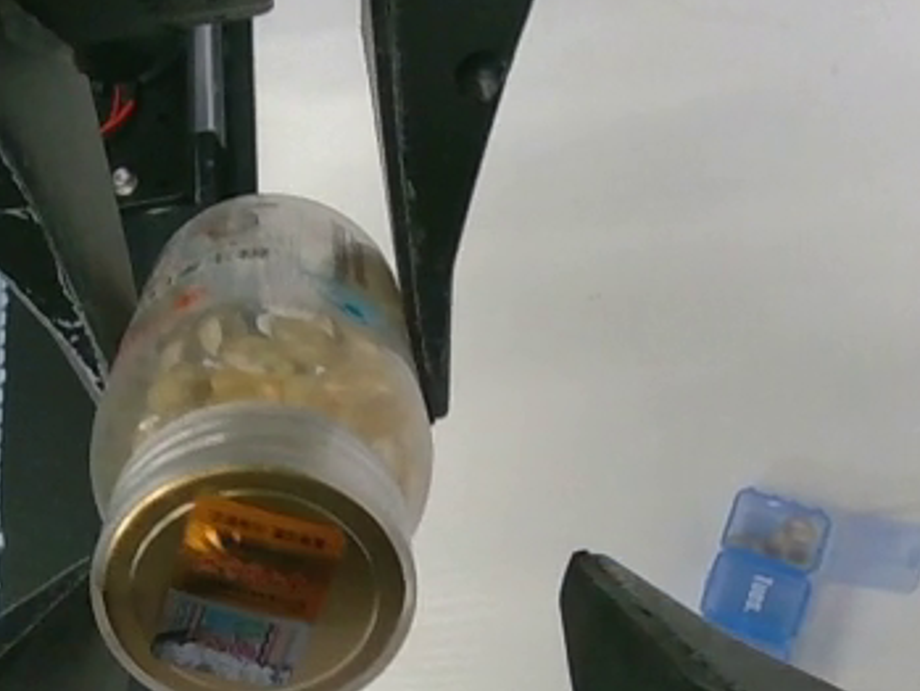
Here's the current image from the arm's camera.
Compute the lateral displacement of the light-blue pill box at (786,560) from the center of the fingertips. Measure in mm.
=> Right 181 mm.
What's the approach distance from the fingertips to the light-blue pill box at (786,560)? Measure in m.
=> 0.145 m.
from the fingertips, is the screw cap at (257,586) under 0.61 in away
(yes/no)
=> No.
